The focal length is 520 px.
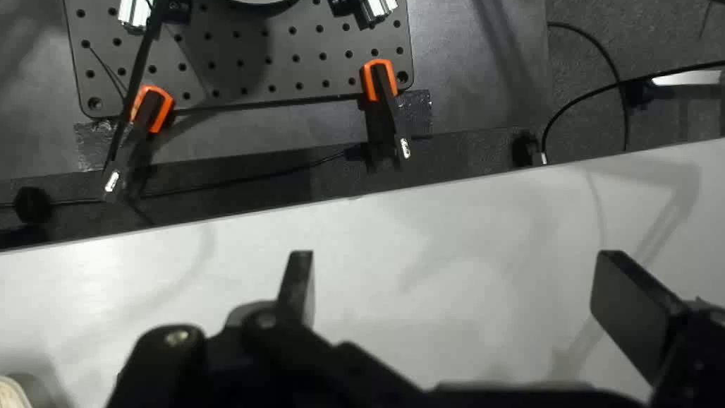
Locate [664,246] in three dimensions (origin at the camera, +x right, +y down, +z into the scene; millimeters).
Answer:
(385, 55, 670)

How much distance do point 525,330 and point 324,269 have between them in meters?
0.264

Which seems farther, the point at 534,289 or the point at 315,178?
the point at 315,178

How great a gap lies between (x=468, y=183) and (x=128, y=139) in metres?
0.361

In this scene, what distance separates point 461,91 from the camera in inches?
20.79

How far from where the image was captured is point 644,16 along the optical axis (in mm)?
1494

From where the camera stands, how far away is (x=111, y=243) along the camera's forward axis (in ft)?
1.698

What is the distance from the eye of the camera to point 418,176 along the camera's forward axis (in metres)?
1.364

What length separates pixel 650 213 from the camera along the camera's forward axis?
0.659 meters

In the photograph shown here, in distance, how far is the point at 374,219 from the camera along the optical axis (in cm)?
57.8

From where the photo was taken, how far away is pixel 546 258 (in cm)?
63.2

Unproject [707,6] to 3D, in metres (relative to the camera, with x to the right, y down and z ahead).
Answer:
(1.012, -0.582, 1.544)

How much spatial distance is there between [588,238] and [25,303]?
24.74 inches

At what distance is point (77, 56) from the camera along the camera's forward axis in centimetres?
44.0

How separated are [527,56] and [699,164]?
0.306m

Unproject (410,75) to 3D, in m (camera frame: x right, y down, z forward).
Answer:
(0.047, -0.127, 0.510)

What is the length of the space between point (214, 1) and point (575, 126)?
1.256 meters

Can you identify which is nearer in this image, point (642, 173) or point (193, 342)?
point (193, 342)

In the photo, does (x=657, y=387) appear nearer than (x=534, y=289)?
Yes

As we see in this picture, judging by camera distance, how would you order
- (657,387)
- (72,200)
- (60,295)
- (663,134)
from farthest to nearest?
(663,134)
(72,200)
(60,295)
(657,387)

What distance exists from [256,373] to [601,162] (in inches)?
24.13

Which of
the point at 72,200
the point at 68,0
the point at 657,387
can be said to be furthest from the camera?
the point at 72,200

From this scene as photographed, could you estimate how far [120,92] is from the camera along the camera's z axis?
45.1 centimetres
